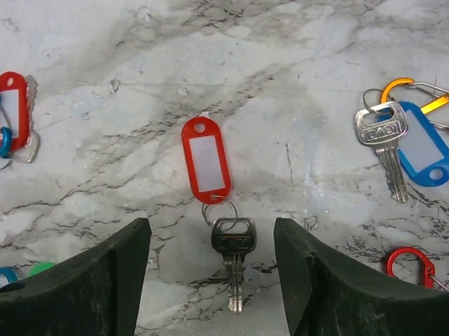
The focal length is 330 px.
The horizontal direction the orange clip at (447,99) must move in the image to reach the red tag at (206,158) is left.
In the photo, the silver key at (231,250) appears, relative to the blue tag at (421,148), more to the left.
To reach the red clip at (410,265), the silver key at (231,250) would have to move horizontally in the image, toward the right.
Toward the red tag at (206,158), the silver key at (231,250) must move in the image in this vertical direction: up.
